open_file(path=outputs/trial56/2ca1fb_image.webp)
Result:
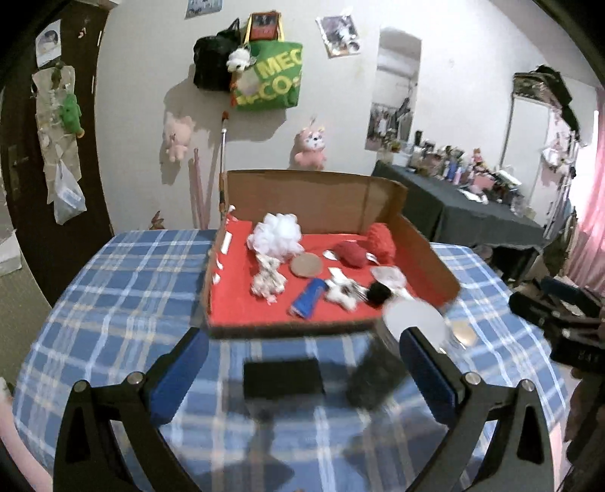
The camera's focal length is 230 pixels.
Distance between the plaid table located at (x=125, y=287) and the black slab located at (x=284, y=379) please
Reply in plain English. roughly 0.324 m
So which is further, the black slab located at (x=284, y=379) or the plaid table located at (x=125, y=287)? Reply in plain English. The plaid table is deeper.
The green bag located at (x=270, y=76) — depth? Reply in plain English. 0.792 m or so.
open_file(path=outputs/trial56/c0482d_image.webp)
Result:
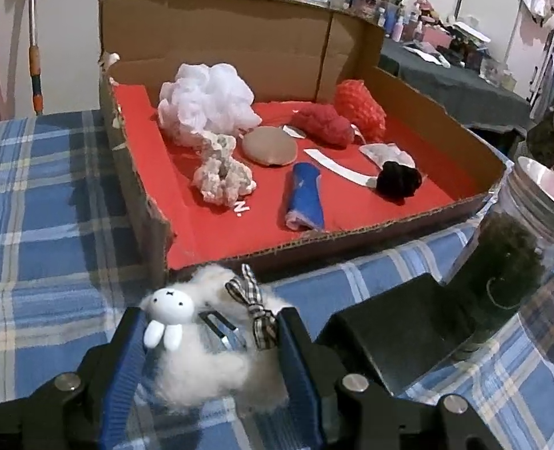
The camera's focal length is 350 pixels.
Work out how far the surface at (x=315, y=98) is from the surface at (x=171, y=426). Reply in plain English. The distance is about 0.441 m.
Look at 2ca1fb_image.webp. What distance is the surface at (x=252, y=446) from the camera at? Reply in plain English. Roughly 0.170 m from the viewpoint.
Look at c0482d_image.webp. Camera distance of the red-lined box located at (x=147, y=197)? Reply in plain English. Approximately 0.158 m.
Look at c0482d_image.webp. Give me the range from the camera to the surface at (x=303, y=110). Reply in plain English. Looks like 0.388 m.
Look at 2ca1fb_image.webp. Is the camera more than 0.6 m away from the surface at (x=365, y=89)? Yep.
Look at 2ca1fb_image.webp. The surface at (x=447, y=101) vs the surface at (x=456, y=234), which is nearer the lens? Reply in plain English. I'd say the surface at (x=456, y=234).
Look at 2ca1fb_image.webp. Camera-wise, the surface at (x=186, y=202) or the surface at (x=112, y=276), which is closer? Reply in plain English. I'd say the surface at (x=112, y=276).
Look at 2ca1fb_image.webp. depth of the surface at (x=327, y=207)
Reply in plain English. Roughly 0.468 m from the viewpoint.
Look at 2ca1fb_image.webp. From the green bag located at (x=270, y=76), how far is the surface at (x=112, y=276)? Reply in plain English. Roughly 1.007 m in a straight line.
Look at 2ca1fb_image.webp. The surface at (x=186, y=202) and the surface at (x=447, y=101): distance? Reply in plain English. ~1.872 m
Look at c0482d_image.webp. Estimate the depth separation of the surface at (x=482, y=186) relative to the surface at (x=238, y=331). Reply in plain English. It's 0.226 m farther away.
